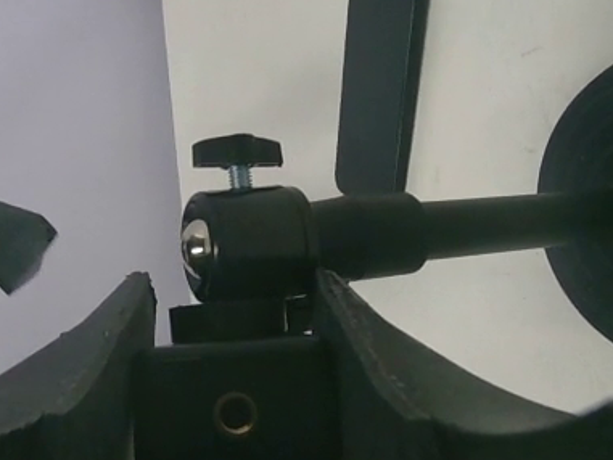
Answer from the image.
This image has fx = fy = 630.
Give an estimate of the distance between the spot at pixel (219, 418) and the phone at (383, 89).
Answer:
Roughly 292 millimetres.
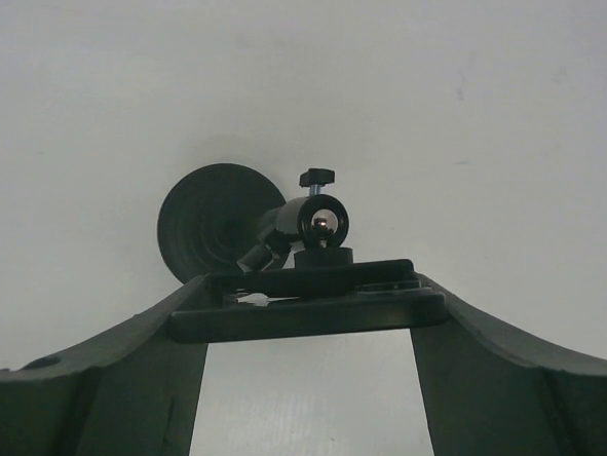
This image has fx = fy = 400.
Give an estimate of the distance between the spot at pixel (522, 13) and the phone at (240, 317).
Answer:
Roughly 443 millimetres.
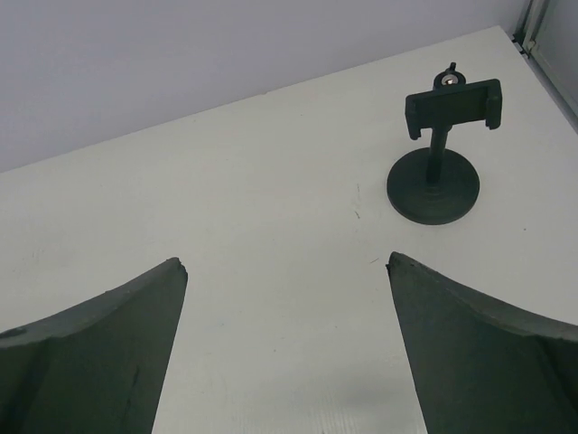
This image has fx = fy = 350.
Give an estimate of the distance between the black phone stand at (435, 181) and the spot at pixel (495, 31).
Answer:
Roughly 320 millimetres.
